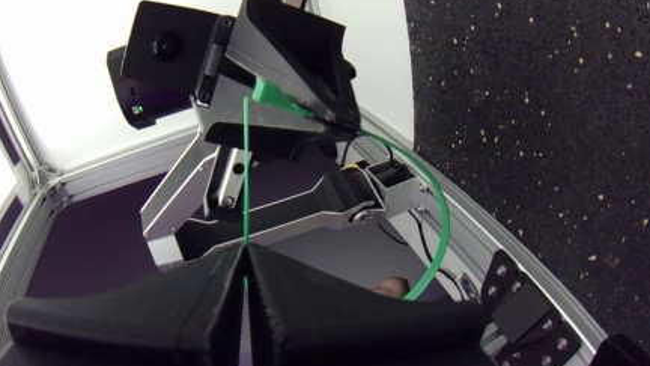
> Can you tell how far the surface at (391, 48) is from the camera (metres)?
0.50m
> how far is the surface at (391, 48) from the surface at (509, 173) in real life
I need it in metres.
0.27m
> Tell me the distance from the viewpoint to the surface at (212, 23). I need it in metres.
0.16m
> Give the depth of the surface at (97, 35) relative to the camera. I need it in metres.
0.57m
> Please report how much more distance separates the camera from the surface at (128, 217) than from the surface at (100, 23). I need it in metres.
0.94m
> Give me the depth of the surface at (414, 94). I need it in metres.
0.47m
